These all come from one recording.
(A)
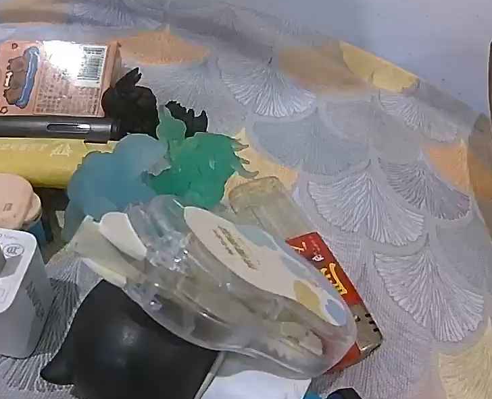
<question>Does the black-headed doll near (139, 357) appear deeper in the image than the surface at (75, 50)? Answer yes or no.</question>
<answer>No</answer>
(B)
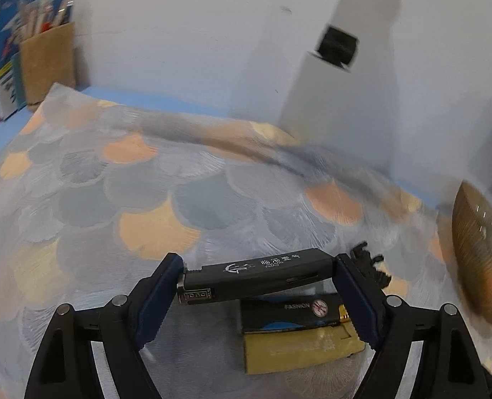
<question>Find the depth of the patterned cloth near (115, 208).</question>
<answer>About 0.160 meters</answer>
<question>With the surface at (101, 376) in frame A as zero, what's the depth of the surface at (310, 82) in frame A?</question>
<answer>About 0.159 meters</answer>
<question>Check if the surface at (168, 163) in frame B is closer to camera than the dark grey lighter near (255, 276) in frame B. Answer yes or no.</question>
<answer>No</answer>
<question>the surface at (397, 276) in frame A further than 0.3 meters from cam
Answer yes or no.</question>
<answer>No</answer>
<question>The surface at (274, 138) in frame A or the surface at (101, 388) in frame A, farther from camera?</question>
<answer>The surface at (274, 138) in frame A</answer>
